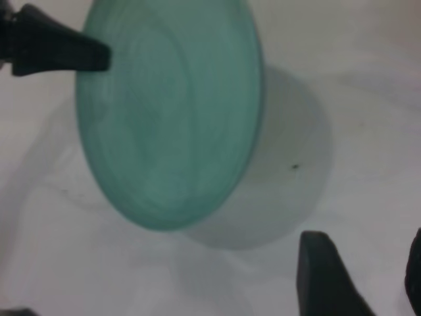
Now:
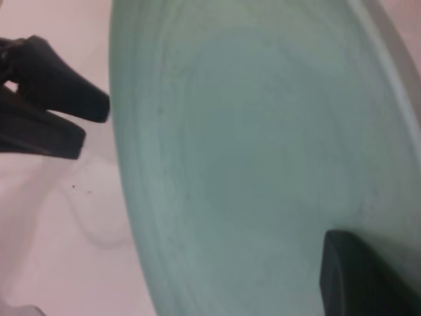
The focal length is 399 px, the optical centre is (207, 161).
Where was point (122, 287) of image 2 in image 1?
[113, 283]
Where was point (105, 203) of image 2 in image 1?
[96, 205]
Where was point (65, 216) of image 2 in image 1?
[54, 219]
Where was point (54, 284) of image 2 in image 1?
[42, 285]
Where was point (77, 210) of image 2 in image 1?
[66, 213]
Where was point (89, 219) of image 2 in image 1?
[79, 221]
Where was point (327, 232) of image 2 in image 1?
moved
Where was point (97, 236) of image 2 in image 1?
[87, 237]
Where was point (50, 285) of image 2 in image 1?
[38, 285]
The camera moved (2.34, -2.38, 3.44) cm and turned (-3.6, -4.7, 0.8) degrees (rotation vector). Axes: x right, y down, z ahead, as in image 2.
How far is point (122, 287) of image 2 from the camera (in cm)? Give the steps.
Same point in image 1: (113, 283)
Lens distortion: small
With the camera's turn undone = (113, 283) rotated by (3.6, 4.7, -0.8) degrees = (150, 255)
Shift in y = 255 - 287 = -32 px
Pixels from centre = 255 - 161 = 94 px
Depth = (focal length · move down - pixels from centre · move ahead) / shift = (399 · (-2.38) - 94 · 3.44) / (-32) = (-949.62 - 323.36) / (-32) = -1272.98 / (-32) = 39.8 cm
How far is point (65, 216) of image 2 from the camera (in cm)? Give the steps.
Same point in image 1: (54, 219)
Lens distortion: small
With the camera's turn undone = (54, 219) rotated by (3.6, 4.7, -0.8) degrees = (92, 194)
Shift in x = 92 - 65 = 27 px
Pixels from centre = 92 - 207 = -115 px
Depth = (focal length · move right - pixels from centre · move ahead) / shift = (399 · 2.34 - (-115) · 3.44) / 27 = (933.66 - (-395.6)) / 27 = 1329.26 / 27 = 49.2 cm
